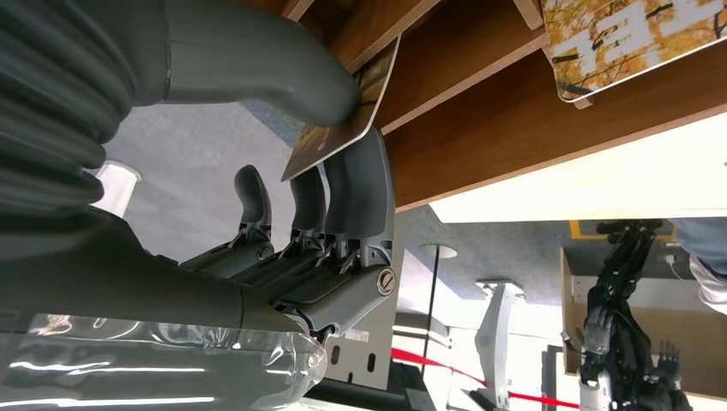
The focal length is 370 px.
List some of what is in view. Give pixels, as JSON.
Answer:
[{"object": "card", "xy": [338, 133]}]

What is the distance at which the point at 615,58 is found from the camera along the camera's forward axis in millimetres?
84

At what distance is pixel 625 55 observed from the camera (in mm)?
83
